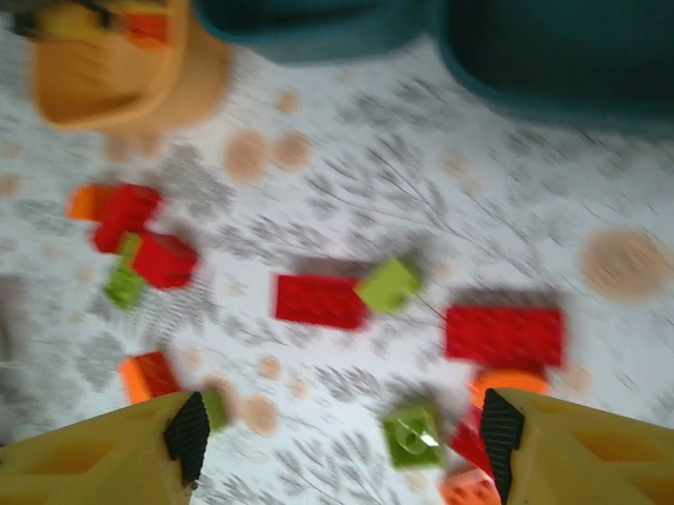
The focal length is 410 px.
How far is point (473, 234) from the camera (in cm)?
25.0
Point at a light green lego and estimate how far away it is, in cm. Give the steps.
Pixel: (394, 281)
Opposite edges: (368, 305), (410, 268)
Span in the image = √((410 - 368)² + (305 - 268)²) = 56 px
Physical span ≈ 3.3 cm
Distance from the camera = focal length · physical span / span in the image = 410 · 3.3 / 56 = 24.2 cm
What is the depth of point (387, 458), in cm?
26.9
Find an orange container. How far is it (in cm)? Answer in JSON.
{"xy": [116, 86], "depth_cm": 37.8}
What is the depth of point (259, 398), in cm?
31.0
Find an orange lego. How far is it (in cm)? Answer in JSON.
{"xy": [149, 378], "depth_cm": 32.4}
